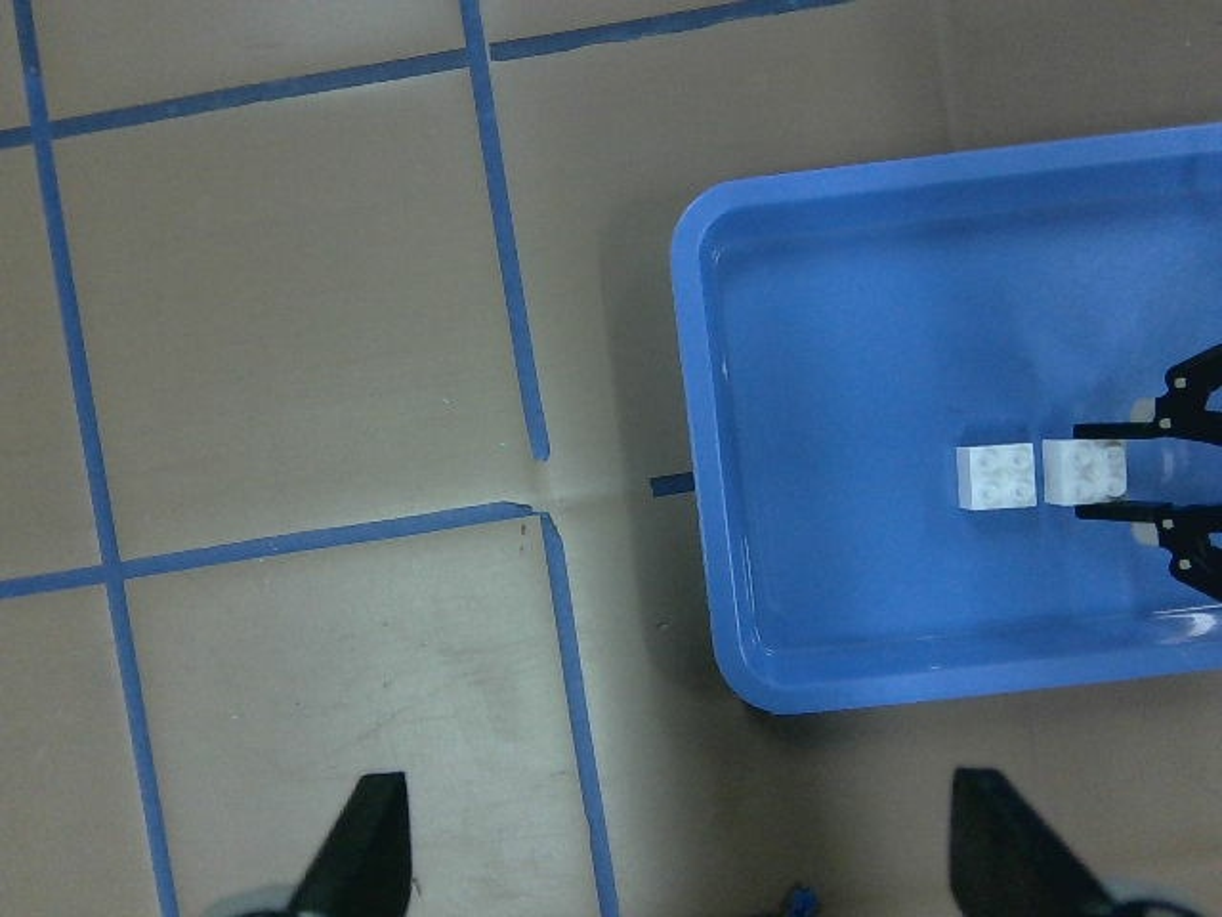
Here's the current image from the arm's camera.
narrower than 7 centimetres, the block @ 995,472?
=> Yes
Please tell me the depth of the block @ 995,472 as seen from the camera.
=> 44.3 centimetres
